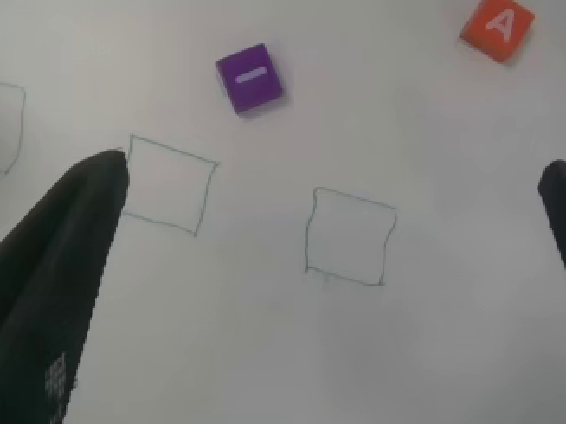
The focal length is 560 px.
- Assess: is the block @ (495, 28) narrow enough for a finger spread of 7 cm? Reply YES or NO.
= YES
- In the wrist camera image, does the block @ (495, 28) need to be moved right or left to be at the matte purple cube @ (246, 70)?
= left
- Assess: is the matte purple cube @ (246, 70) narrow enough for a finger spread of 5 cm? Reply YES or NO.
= YES
